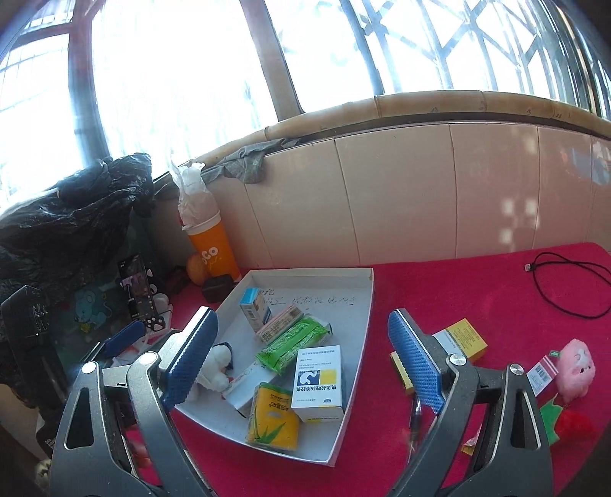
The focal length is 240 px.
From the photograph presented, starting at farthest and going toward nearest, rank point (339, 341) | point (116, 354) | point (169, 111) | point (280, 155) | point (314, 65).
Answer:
point (169, 111)
point (314, 65)
point (280, 155)
point (339, 341)
point (116, 354)

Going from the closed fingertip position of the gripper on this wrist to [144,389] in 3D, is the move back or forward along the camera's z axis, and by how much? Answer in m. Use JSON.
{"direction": "back", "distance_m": 0.077}

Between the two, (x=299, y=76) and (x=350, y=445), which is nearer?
(x=350, y=445)

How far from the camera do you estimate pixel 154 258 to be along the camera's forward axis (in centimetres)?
60.7

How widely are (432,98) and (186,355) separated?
46.3 cm

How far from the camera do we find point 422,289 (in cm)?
35.4

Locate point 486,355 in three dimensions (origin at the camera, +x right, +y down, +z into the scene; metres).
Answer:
(0.233, 0.134, 0.206)

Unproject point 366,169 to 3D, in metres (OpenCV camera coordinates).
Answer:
(0.108, -0.136, 0.371)

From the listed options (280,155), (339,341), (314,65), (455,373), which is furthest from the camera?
(314,65)

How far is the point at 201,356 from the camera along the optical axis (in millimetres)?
88

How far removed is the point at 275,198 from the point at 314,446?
415 millimetres

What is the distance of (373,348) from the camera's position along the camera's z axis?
0.948 feet

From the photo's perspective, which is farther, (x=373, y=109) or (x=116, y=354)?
(x=373, y=109)

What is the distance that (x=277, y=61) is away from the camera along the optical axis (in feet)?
1.34

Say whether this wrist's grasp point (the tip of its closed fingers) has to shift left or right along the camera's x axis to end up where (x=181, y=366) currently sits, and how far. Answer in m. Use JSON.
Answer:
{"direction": "left", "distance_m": 0.046}

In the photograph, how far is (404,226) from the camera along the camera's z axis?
398mm

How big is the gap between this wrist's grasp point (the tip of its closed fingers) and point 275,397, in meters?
0.16

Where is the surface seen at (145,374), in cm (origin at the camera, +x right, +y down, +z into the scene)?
(-5.4, 4.2, 5.9)

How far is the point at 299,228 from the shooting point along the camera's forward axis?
1.543 feet

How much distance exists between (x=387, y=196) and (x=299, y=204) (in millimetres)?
164

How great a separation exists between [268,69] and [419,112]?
358 millimetres

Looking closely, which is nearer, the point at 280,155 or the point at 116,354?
the point at 116,354

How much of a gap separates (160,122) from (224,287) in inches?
26.42

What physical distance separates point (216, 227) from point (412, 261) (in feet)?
1.30

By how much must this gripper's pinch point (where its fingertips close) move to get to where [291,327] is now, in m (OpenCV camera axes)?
(-0.016, 0.073, 0.190)

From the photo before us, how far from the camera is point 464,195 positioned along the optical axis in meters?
0.33

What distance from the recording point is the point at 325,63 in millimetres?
434
